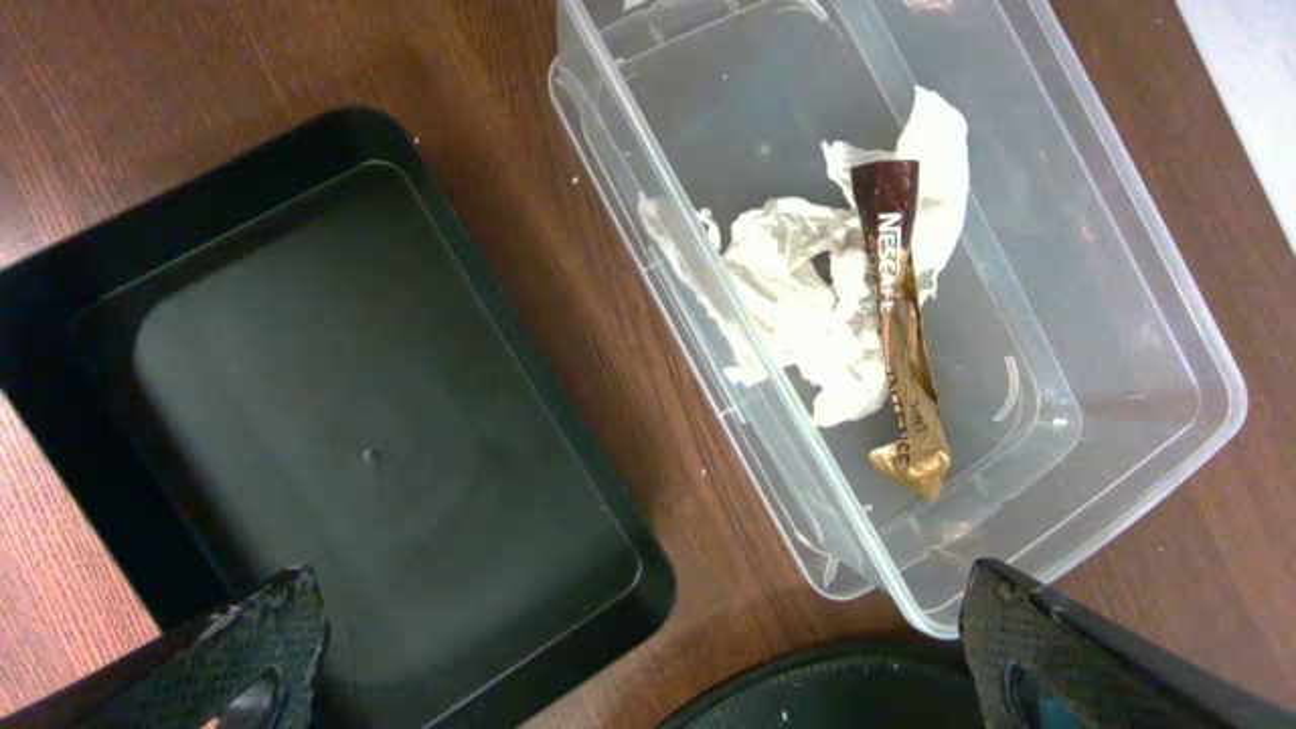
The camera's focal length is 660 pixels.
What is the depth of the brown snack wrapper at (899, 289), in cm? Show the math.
Physical size ≈ 16.6 cm
Opposite edges: (892, 163), (912, 488)
Size in the image = √((912 − 892)² + (488 − 163)²) = 326 px
Depth = focal length × physical size / size in the image = 660 × 16.6 / 326 = 33.6 cm
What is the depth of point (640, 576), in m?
0.331
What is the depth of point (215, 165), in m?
0.309
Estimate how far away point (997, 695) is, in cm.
8.7
